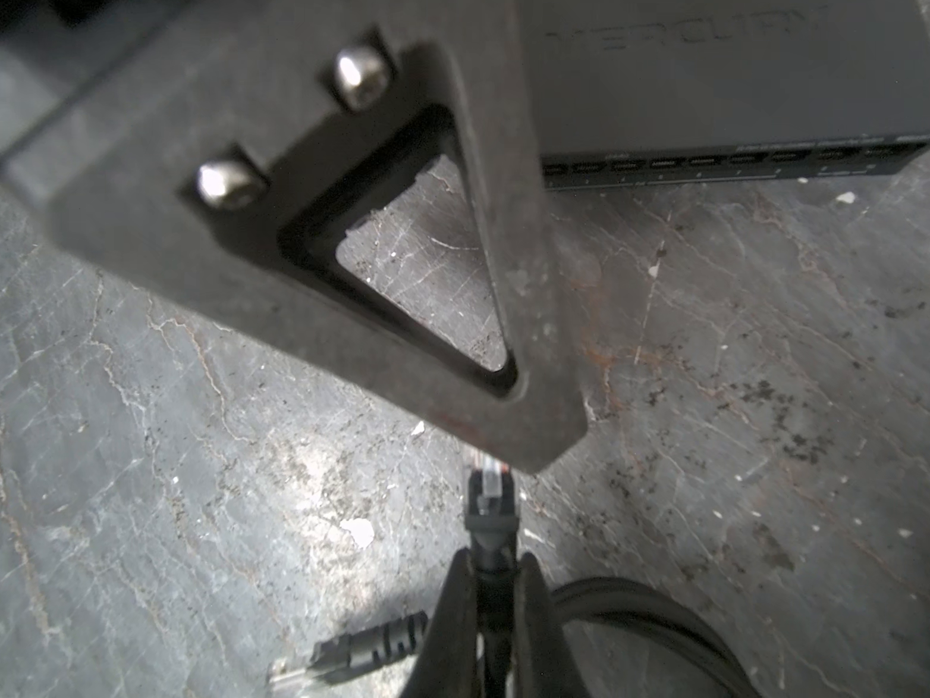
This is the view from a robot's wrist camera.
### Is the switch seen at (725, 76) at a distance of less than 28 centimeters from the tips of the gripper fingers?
Yes

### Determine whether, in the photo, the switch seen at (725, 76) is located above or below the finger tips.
Above

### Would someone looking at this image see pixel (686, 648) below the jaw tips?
Yes

